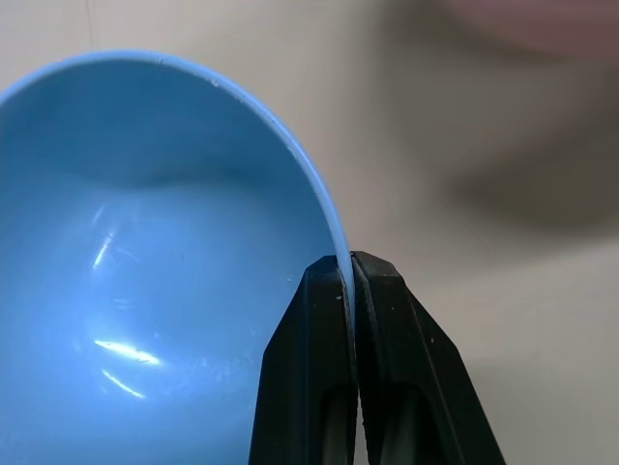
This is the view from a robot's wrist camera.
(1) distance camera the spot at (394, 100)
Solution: 16.8 centimeters
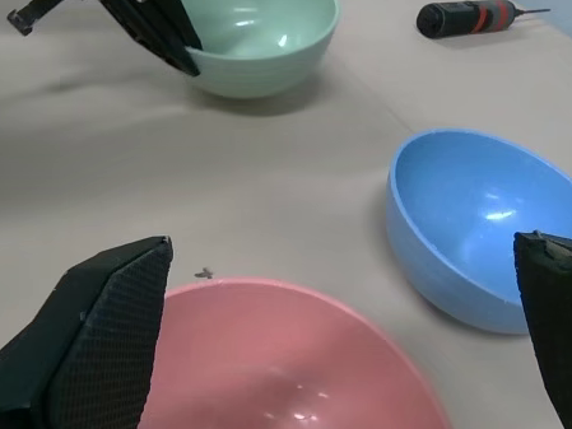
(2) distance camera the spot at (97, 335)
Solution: 6.9 centimeters
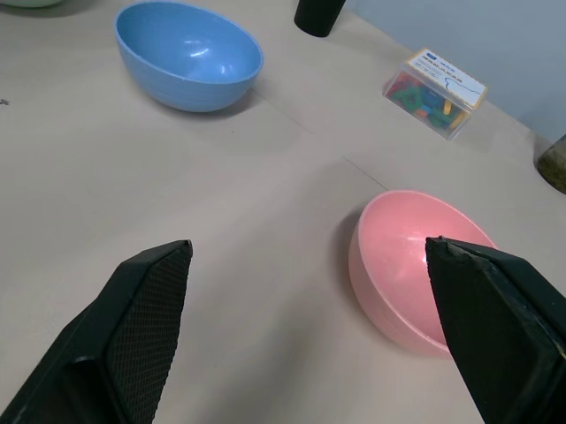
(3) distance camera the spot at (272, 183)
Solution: 31.8 centimeters
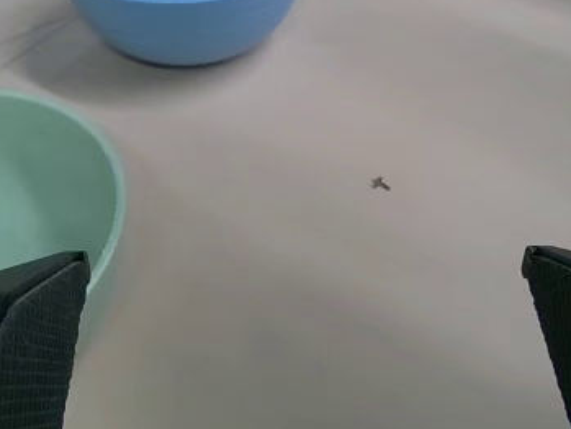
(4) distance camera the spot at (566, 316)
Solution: 9.3 centimeters
